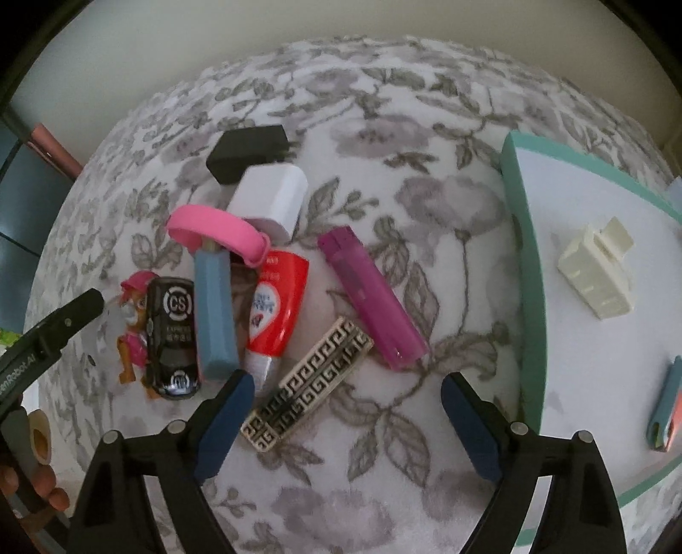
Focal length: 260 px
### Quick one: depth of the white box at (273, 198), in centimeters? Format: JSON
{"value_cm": 13.2}

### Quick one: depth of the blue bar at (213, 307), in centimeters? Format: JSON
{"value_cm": 11.0}

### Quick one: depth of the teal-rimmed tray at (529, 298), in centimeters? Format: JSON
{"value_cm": 10.7}

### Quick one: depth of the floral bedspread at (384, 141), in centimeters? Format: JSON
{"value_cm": 16.4}

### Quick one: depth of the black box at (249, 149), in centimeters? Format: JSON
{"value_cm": 15.1}

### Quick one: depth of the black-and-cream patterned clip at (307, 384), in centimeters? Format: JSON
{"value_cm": 11.3}

